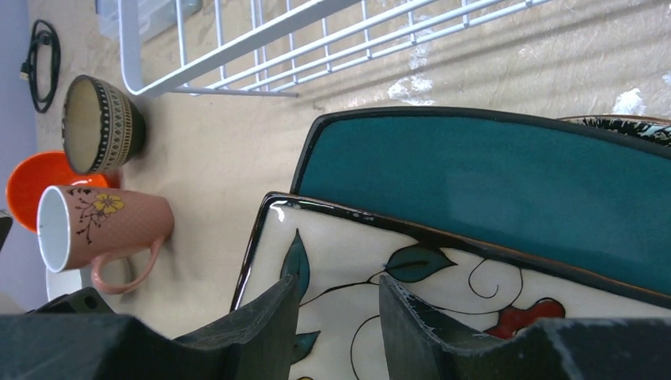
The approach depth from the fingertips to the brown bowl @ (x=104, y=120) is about 23 cm.
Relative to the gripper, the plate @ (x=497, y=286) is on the right.
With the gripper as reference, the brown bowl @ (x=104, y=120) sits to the left.
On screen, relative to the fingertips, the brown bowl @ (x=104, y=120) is higher.
